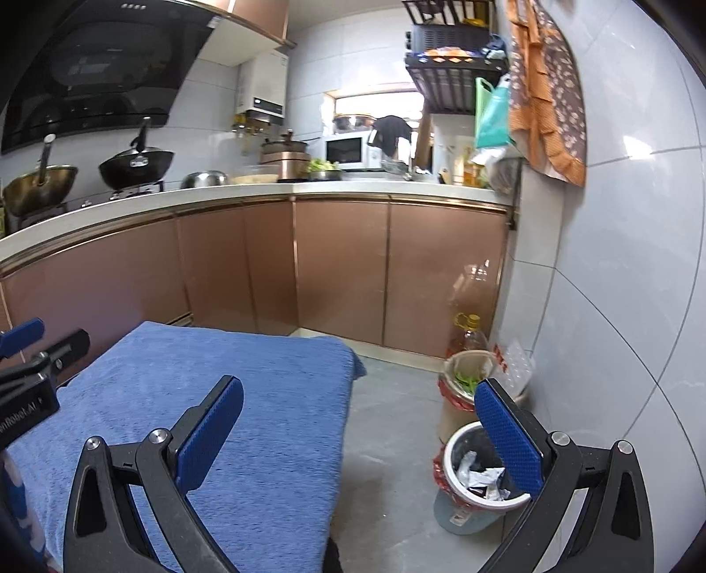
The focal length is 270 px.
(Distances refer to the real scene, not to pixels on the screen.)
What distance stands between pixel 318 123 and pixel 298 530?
1.95m

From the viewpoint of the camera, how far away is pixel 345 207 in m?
1.08

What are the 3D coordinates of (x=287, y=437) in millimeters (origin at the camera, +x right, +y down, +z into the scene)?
(-96, 183, 323)

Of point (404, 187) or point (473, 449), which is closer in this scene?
point (473, 449)

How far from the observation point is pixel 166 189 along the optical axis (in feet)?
3.38

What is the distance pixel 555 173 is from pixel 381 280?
791 millimetres

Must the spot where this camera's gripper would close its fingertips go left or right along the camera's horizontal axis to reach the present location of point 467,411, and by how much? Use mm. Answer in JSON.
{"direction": "right", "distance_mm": 292}

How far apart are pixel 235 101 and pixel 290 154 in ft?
1.84

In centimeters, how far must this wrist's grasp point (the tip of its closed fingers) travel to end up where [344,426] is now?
27.0

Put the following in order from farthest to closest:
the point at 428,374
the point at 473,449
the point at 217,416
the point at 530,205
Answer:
the point at 428,374, the point at 530,205, the point at 473,449, the point at 217,416

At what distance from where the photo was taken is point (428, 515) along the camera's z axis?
56.5cm

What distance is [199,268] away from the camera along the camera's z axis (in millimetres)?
771

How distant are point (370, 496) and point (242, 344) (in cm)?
55.9

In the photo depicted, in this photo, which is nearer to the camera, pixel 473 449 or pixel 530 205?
pixel 473 449

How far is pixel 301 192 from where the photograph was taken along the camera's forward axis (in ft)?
3.70

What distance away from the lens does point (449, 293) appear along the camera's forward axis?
103.7cm

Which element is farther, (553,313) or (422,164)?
(422,164)

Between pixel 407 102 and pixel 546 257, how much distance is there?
133.3 cm

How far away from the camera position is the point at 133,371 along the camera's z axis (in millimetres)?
402

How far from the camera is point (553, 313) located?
654 mm

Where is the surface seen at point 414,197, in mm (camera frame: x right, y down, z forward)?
(208, -387, 962)

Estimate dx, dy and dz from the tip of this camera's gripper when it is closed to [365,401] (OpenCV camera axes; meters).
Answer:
(0.022, 0.364, 0.901)

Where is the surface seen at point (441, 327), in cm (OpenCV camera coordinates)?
(34.1, 11.3, 110.0)

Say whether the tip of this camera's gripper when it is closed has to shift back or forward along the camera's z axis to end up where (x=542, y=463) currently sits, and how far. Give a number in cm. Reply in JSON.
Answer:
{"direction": "back", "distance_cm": 7.3}

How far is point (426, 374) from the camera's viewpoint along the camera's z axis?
3.885ft

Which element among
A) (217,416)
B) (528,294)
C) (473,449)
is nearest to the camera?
(217,416)

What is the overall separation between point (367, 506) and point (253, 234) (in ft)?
3.32
